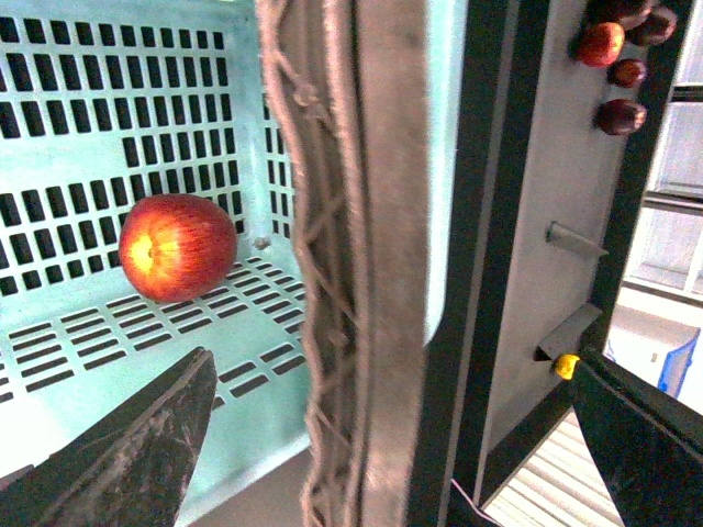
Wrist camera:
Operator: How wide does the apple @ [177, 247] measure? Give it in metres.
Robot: 0.082 metres wide.
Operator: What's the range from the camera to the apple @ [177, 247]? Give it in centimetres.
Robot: 30.4 centimetres.
